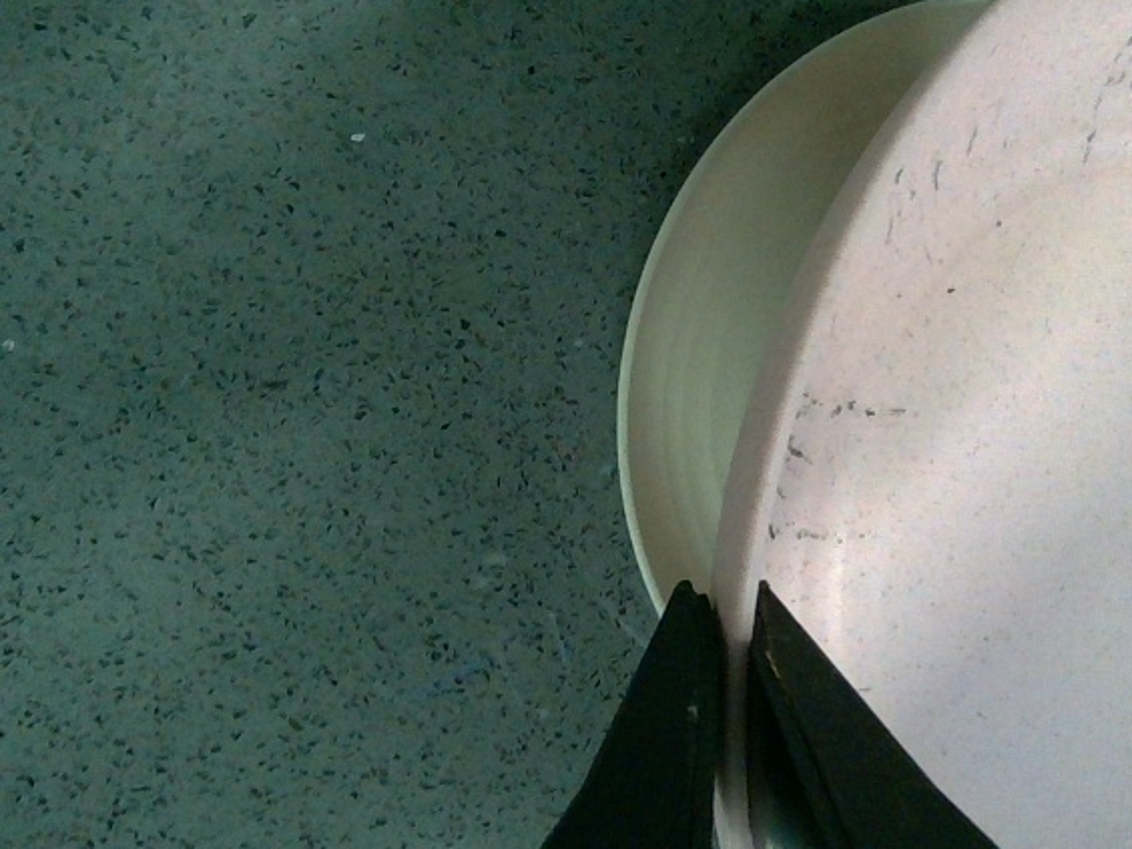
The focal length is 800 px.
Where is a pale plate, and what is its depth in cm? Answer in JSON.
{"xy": [733, 239], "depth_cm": 19.7}
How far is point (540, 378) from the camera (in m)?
0.211
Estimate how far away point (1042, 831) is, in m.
0.149
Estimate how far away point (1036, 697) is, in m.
0.144
